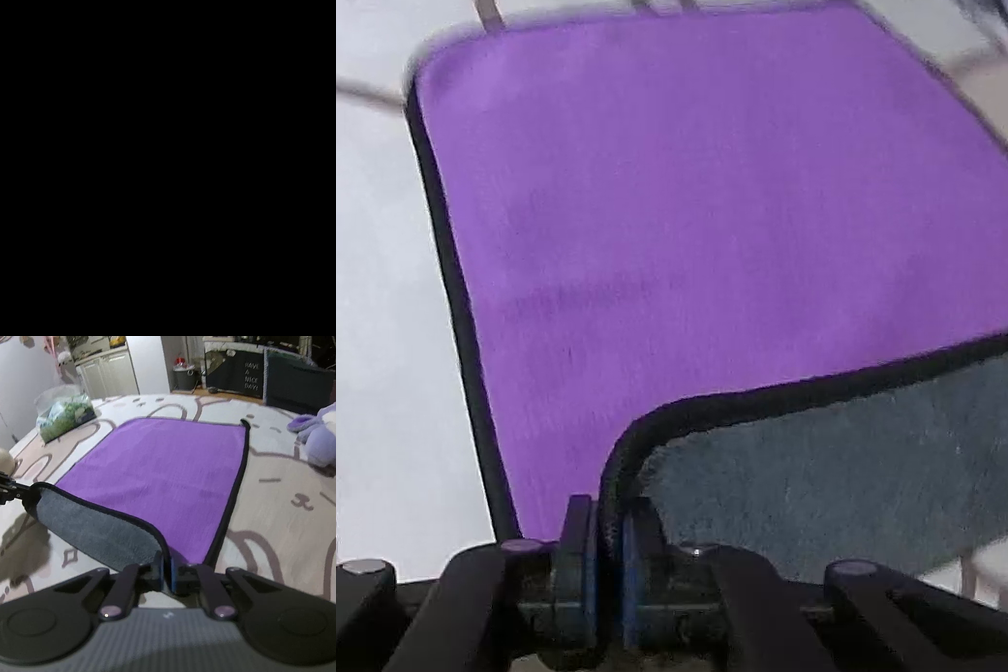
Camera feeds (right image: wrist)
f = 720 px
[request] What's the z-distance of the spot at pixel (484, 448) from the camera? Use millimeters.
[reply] Its depth is about 208mm.
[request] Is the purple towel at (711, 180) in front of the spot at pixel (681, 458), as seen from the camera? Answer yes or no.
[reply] no
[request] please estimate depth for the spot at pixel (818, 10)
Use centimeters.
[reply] I'd say 40.5cm.
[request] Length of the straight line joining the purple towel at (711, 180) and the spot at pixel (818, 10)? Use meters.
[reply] Just about 0.192m.
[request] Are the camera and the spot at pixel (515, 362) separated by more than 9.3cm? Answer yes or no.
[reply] yes
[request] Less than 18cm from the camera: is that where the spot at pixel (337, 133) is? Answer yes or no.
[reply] no
